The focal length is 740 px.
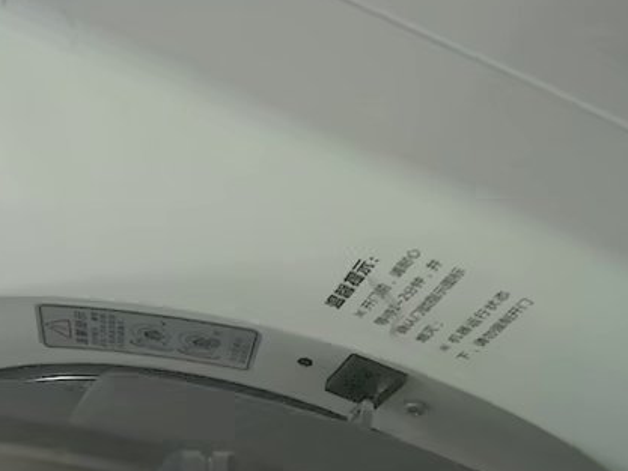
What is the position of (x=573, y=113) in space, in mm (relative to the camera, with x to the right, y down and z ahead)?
(65, -30, 210)

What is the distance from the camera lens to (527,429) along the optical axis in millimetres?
231

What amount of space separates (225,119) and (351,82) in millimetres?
34

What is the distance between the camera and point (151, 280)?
20.0 cm

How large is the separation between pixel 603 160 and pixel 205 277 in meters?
0.103

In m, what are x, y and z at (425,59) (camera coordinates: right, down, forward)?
(0.026, -0.042, 0.199)

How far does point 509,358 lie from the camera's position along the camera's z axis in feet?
0.652

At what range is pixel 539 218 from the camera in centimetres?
18.2

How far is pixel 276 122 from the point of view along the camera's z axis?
6.57 inches

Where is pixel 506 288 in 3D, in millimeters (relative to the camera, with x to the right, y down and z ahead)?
(44, 13, 183)

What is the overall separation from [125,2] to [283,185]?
0.053 metres

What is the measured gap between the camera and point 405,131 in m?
0.180

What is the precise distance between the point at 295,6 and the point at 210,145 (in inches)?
1.78

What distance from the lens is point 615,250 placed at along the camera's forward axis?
0.186 metres

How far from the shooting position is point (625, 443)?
0.725 feet

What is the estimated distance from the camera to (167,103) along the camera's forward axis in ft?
0.535

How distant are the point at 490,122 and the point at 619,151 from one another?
0.125 feet

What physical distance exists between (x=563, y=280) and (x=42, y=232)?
0.129 meters
